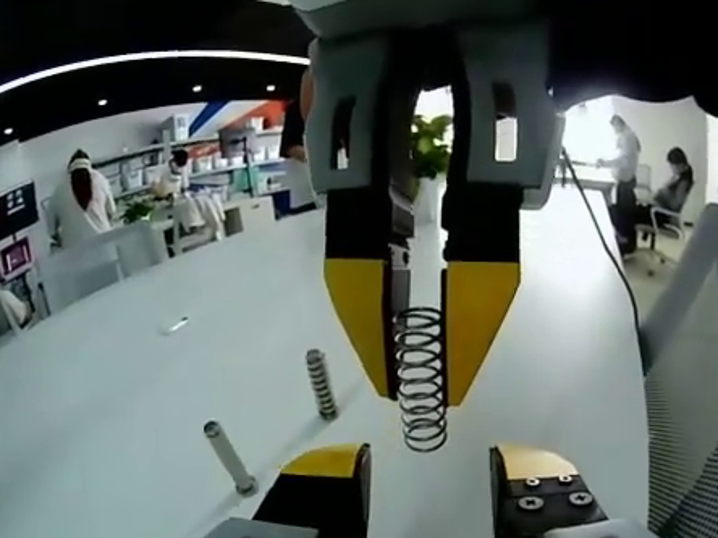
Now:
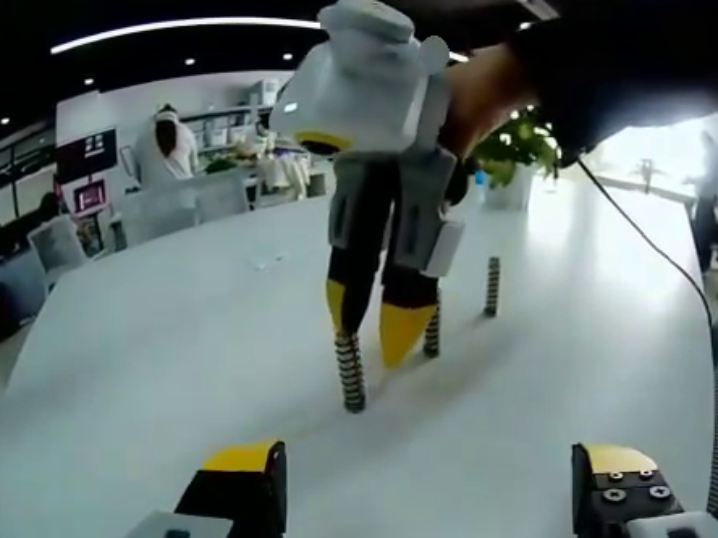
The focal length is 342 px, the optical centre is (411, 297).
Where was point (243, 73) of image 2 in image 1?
[154, 110]
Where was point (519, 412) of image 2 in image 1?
[429, 460]
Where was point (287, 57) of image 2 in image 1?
[196, 89]
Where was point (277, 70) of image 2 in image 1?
[187, 103]
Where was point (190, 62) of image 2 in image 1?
[102, 102]
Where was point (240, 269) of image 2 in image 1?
[151, 327]
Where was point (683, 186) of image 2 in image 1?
[598, 171]
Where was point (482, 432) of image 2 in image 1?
[389, 488]
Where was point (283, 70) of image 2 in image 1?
[193, 103]
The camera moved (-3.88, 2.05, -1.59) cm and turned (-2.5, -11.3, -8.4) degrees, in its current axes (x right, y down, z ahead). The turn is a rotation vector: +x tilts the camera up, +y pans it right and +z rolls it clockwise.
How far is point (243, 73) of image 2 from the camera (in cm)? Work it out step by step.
Same point in image 1: (154, 110)
Lens distortion: too large to triangulate
Depth ~ 315.1 cm
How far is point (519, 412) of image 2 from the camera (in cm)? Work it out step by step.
Same point in image 1: (429, 460)
Lens distortion: too large to triangulate
Depth ~ 22.0 cm
